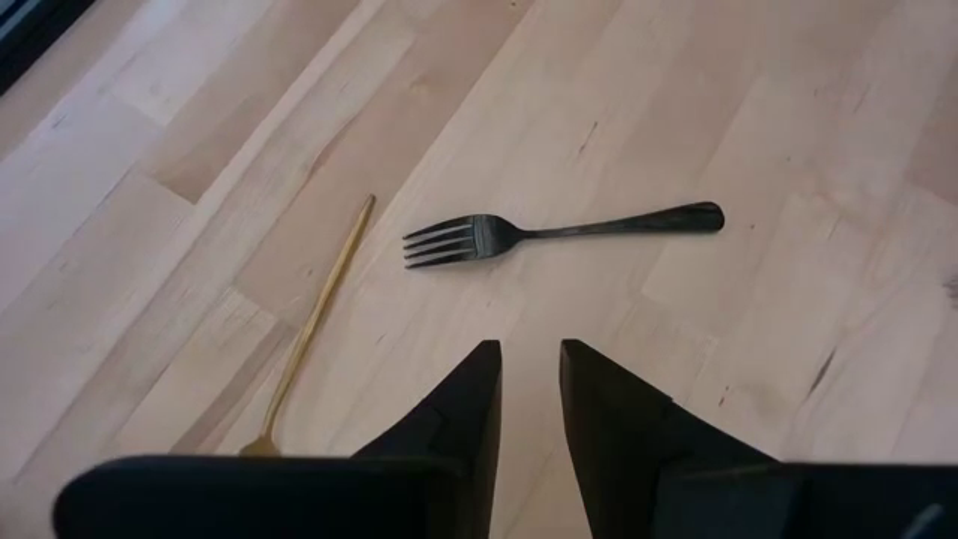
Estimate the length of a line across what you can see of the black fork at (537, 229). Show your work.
True size ≈ 17.2 cm
Edges: (405, 246), (718, 208)
Size in pixels = sqrt((718 - 405)^2 + (246 - 208)^2) = 315 px
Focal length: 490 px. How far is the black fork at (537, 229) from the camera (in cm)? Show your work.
Depth = focal length * true size / size in pixels = 490 * 17.2 / 315 = 26.8 cm
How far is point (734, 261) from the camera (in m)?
0.260
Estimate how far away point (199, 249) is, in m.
0.267
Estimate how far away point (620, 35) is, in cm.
29.6
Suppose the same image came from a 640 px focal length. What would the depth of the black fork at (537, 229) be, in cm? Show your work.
Depth = focal length * true size / size in pixels = 640 * 17.2 / 315 = 34.9 cm
